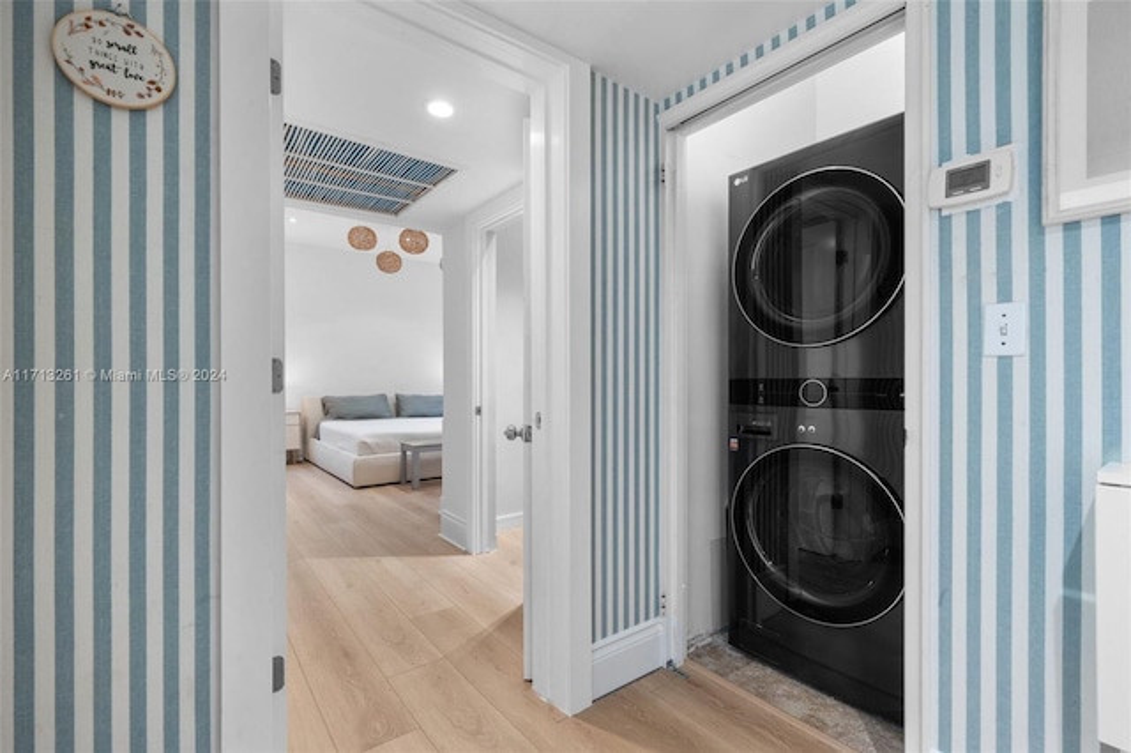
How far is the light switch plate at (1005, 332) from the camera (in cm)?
122.1
